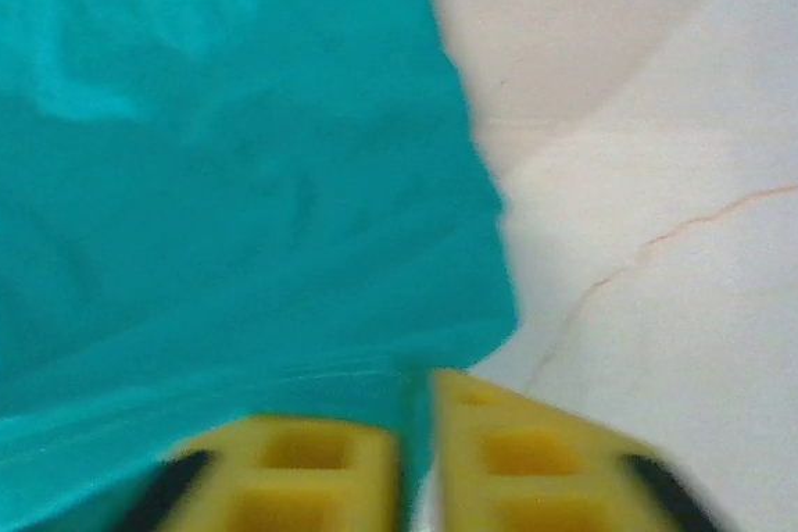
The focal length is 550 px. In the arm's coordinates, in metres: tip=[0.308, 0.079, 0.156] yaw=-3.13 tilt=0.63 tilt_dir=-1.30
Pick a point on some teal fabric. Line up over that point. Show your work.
Teal fabric: at (232, 192)
Spot straight below the gripper: (474, 325)
Error right in the picture: about -0.110 m
Error up in the picture: about 0.057 m
Picture right, in the arm's axes = (cos(yaw), sin(yaw)) = (cos(-3.13), sin(-3.13)) = (-1.000, -0.012)
Picture up, in the arm's axes = (-sin(yaw), cos(yaw)) = (0.012, -1.000)
Move = error right * picture right + error up * picture up = -0.110 * (-1.000, -0.012) + 0.057 * (0.012, -1.000) = (0.111, -0.056) m
New position = tip + move = (0.308, 0.079) + (0.111, -0.056) = (0.419, 0.023) m
Length of the move = sqrt(0.111^2 + (-0.056)^2) = 0.124 m
Already lined up (within 0.02 m)? 0.124 >= 0.02, so no
